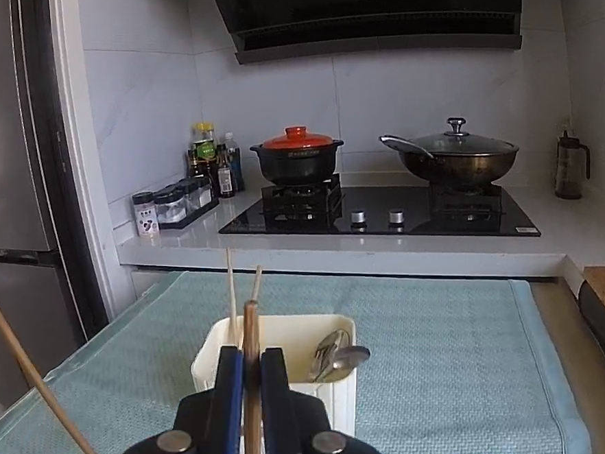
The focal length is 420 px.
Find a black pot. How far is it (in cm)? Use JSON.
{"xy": [310, 166], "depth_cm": 106.8}
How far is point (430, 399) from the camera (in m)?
0.480
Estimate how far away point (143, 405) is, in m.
0.543
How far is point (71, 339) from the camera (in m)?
1.169
